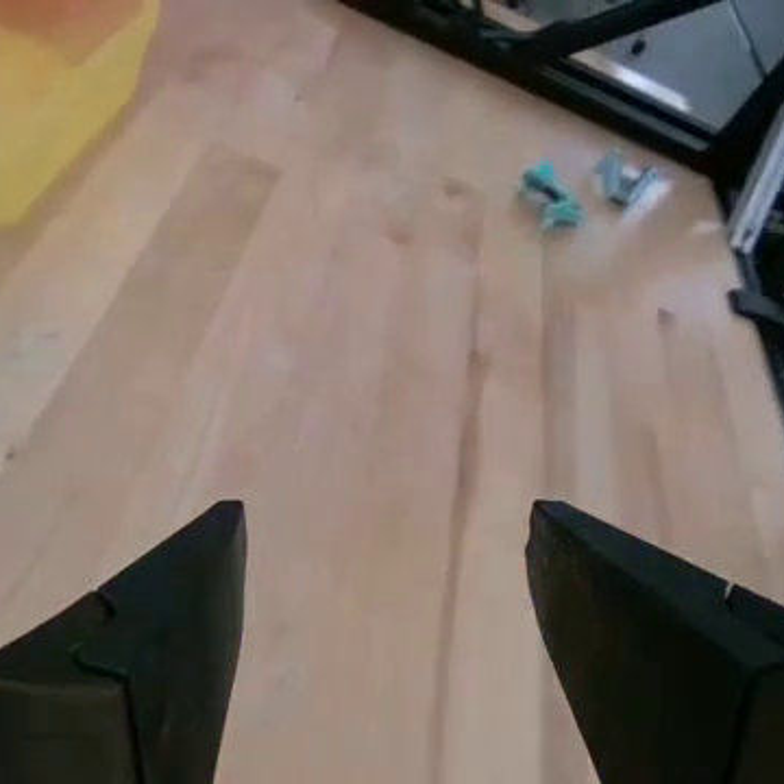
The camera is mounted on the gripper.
How deep is the yellow bin at (x=1, y=77) relative to the fingertips, in the gripper's pointing direction (cm)?
35.4
For alignment with the yellow bin at (x=1, y=77), how should the TCP move across and up or down in its own frame (cm)? Positive means right and down.
[-19.6, -9.4]
